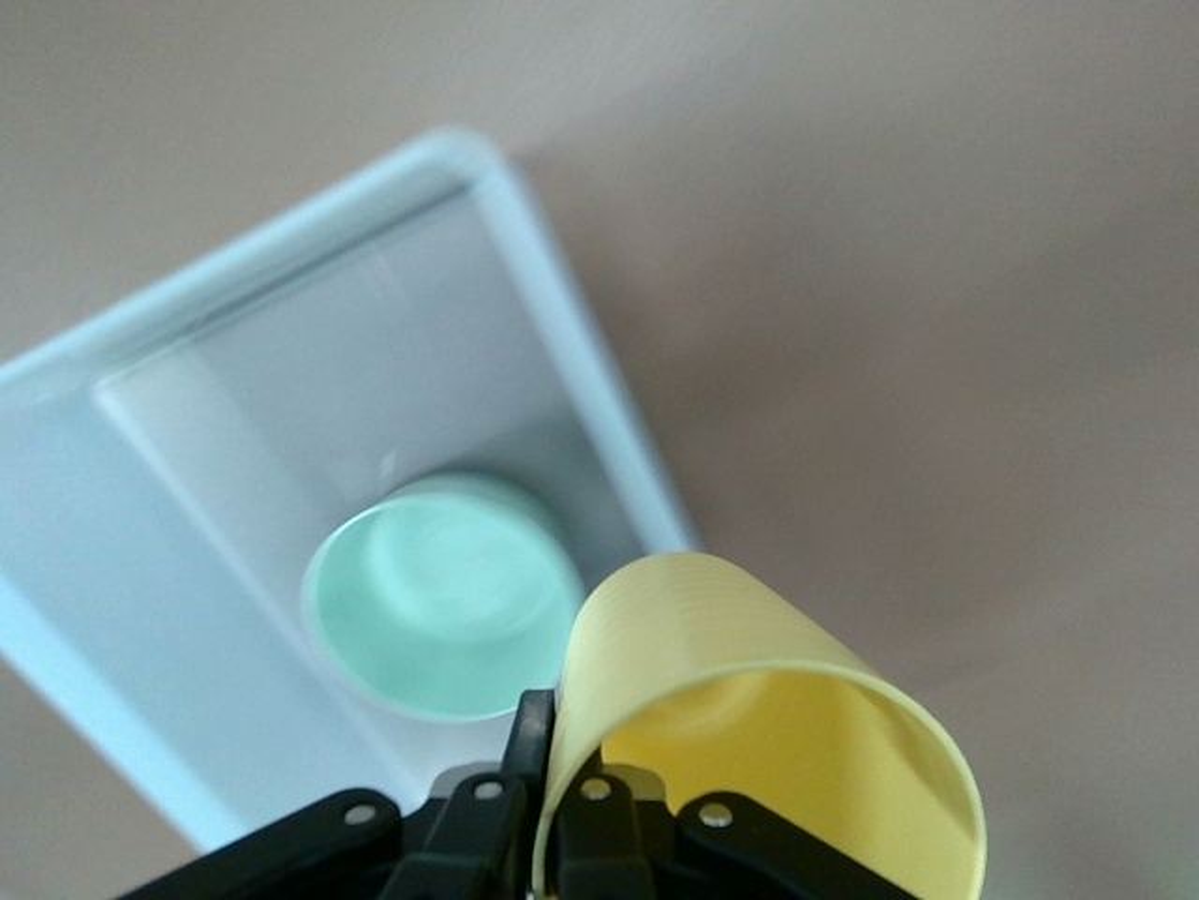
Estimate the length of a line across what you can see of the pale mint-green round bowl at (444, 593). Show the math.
True size ~ 12.4 cm
Edge pixels: (344, 675), (555, 528)
Apparent size = sqrt((555 - 344)**2 + (675 - 528)**2) = 257 px
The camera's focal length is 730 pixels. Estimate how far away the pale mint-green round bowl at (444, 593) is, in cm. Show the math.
Distance from the camera = focal length * true size / apparent size = 730 * 12.4 / 257 = 35.2 cm
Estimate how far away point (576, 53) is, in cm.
26.4
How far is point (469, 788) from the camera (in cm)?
11.8
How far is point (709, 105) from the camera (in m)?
0.271
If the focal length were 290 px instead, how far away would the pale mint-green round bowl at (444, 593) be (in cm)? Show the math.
Distance from the camera = focal length * true size / apparent size = 290 * 12.4 / 257 = 14.0 cm
